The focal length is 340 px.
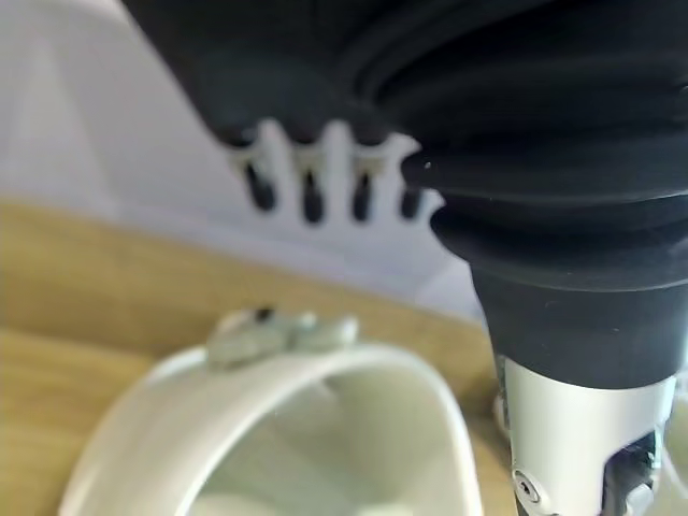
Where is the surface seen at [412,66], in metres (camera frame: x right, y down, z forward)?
(0.012, -0.040, 0.065)

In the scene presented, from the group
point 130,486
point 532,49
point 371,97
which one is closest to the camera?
point 532,49

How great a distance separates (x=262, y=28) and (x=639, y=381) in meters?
0.115

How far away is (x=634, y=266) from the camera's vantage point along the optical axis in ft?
0.201

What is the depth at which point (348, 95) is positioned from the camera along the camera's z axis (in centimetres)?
7.8

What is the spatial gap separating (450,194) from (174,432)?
0.173 metres

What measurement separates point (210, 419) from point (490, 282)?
0.475ft

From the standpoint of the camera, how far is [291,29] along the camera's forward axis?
65mm

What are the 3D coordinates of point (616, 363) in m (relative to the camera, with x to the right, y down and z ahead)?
(0.063, 0.021, 0.080)

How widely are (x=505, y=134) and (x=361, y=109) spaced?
36 millimetres

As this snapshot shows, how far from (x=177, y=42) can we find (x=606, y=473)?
6.04 inches

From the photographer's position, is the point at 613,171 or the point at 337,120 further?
the point at 337,120

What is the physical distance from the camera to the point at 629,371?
0.265ft

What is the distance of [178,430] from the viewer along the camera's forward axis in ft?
0.551

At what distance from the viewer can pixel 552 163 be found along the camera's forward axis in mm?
55

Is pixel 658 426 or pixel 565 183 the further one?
pixel 658 426

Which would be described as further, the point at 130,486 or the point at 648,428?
the point at 130,486

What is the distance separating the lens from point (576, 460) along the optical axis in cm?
9.5

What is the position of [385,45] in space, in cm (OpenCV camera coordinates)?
(0.6, -4.3, 6.2)

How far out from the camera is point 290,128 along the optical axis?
100mm

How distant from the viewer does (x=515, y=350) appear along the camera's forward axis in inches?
3.67

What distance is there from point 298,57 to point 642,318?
9.4 centimetres

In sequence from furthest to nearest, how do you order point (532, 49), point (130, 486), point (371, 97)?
point (130, 486)
point (371, 97)
point (532, 49)
